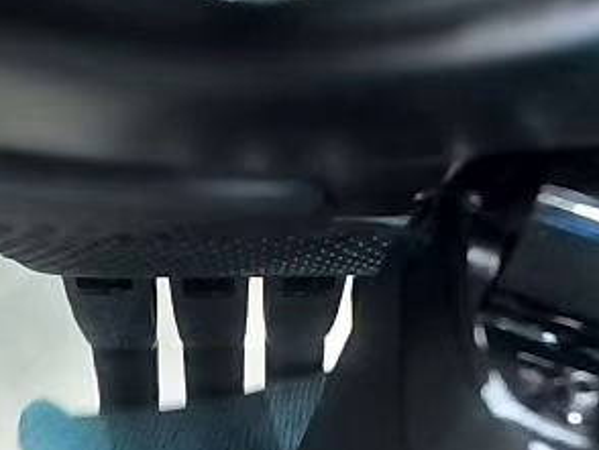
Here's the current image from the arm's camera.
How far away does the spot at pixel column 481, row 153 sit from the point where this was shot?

Roughly 63 millimetres.

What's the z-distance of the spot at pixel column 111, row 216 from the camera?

Roughly 71 millimetres from the viewpoint.

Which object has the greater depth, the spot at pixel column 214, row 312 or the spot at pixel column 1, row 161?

My answer is the spot at pixel column 214, row 312.

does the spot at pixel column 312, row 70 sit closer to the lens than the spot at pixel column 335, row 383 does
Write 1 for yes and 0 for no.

1

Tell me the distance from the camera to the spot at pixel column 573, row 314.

66 millimetres or so.

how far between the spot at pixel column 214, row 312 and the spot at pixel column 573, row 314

Approximately 89 millimetres.

